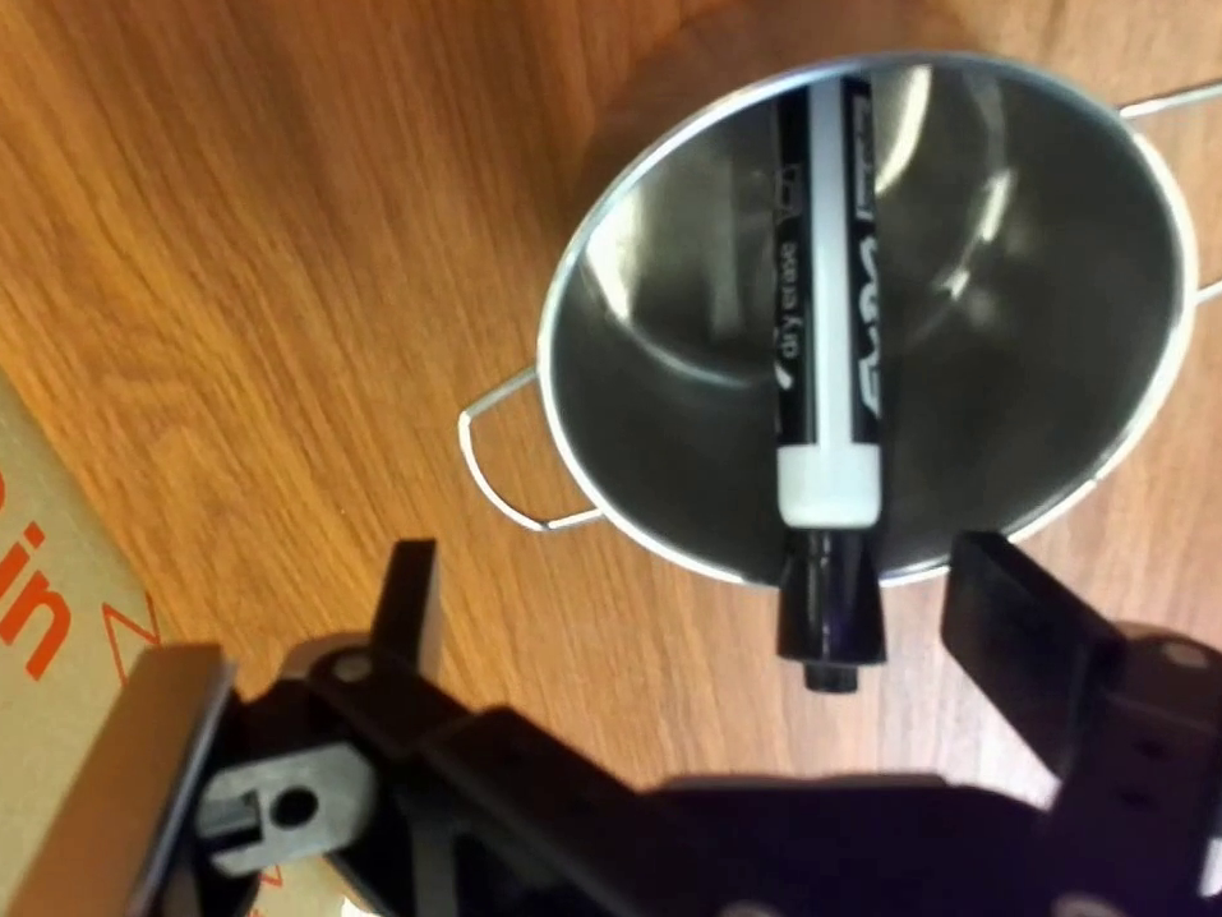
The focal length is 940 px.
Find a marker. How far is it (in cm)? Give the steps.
Pixel: (831, 623)
Edge pixels: (778, 385), (879, 384)
Apparent size = sqrt((879 - 778)**2 + (385 - 384)**2) = 101 px
Real size ~ 1.7 cm
Distance = focal length * real size / apparent size = 940 * 1.7 / 101 = 15.8 cm
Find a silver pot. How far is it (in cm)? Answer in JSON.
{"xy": [1041, 291], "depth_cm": 17.2}
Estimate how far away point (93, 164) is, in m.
0.215
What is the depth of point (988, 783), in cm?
32.2
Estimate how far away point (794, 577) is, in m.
0.166
